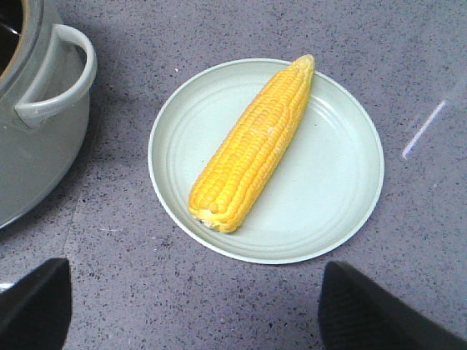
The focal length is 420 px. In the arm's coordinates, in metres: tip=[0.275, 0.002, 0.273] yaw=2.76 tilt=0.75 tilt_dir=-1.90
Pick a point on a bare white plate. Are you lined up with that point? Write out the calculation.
Bare white plate: pixel (321, 193)
Where the gripper would land, going straight down: (206, 329)
Gap right in the image ≈ 0.096 m
Gap up in the image ≈ 0.110 m
Image right, in the arm's axes = (cos(yaw), sin(yaw)) = (cos(2.76), sin(2.76)) = (-0.928, 0.372)
Image up, in the arm's axes = (-sin(yaw), cos(yaw)) = (-0.372, -0.928)
Move = gap right × image right + gap up × image up = 0.096 × (-0.928, 0.372) + 0.110 × (-0.372, -0.928) = (-0.130, -0.066) m
Goal = tip + move = (0.275, 0.002) + (-0.130, -0.066) = (0.145, -0.064) m
Length of the move = √((-0.130)² + (-0.066)²) = 0.146 m
Lined up (within 0.02 m)? 0.146 ≥ 0.02, so no
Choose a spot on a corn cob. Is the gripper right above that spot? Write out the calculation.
Corn cob: pixel (225, 192)
Where the gripper would land, going straight down: (206, 329)
Gap right in the image ≈ 0.014 m
Gap up in the image ≈ 0.094 m
Image right, in the arm's axes = (cos(yaw), sin(yaw)) = (cos(2.76), sin(2.76)) = (-0.928, 0.372)
Image up, in the arm's axes = (-sin(yaw), cos(yaw)) = (-0.372, -0.928)
Move = gap right × image right + gap up × image up = 0.014 × (-0.928, 0.372) + 0.094 × (-0.372, -0.928) = (-0.048, -0.082) m
Goal = tip + move = (0.275, 0.002) + (-0.048, -0.082) = (0.227, -0.080) m
Length of the move = √((-0.048)² + (-0.082)²) = 0.095 m
Lined up (within 0.02 m)? 0.095 ≥ 0.02, so no
